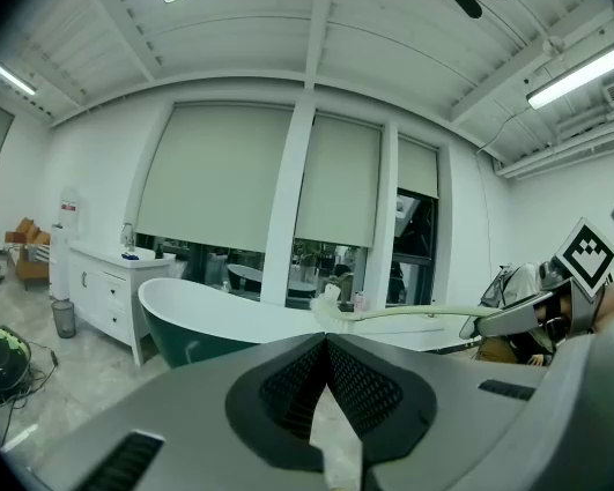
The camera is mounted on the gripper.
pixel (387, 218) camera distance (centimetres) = 145
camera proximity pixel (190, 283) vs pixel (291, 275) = pixel (190, 283)
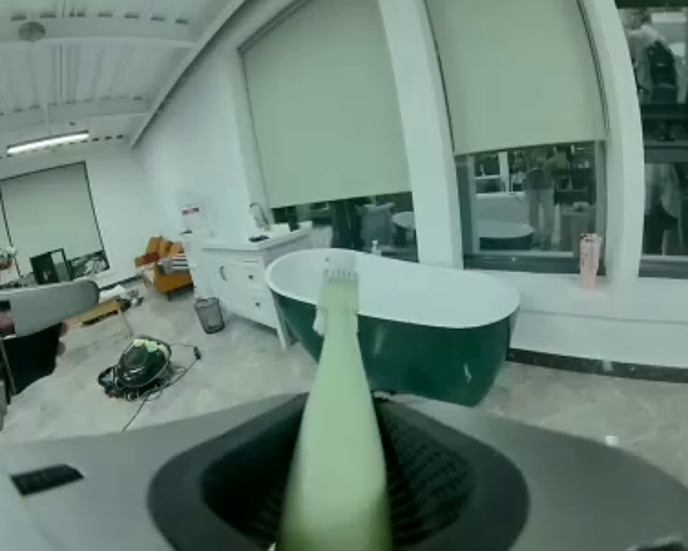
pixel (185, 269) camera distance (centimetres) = 326
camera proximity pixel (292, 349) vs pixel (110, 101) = pixel (292, 349)
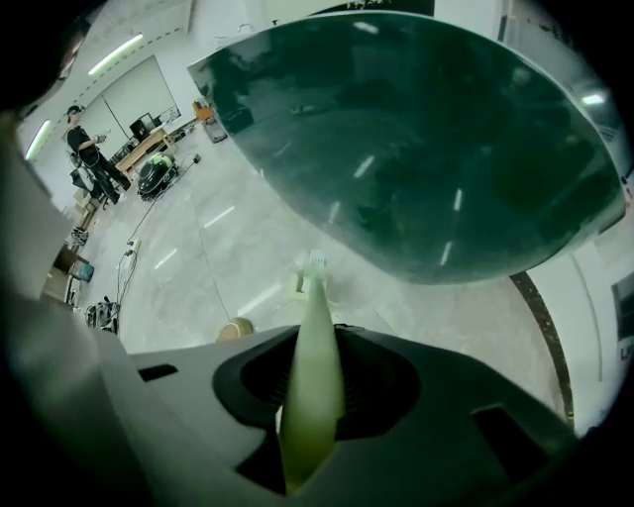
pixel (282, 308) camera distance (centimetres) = 45
